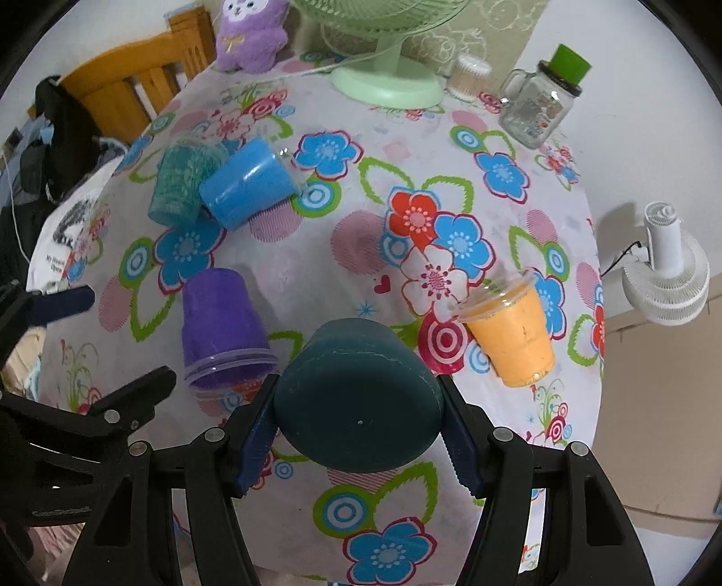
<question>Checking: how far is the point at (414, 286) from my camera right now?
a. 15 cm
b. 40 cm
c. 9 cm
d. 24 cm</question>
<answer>d.</answer>
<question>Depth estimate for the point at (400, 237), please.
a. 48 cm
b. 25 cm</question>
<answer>b.</answer>
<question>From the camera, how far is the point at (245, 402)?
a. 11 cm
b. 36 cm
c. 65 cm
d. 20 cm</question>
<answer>d.</answer>
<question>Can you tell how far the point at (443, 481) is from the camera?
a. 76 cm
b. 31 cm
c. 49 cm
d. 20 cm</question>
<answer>d.</answer>
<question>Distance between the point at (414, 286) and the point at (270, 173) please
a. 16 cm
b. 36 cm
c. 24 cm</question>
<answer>a.</answer>
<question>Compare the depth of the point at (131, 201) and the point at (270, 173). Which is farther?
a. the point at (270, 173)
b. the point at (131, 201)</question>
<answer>b.</answer>
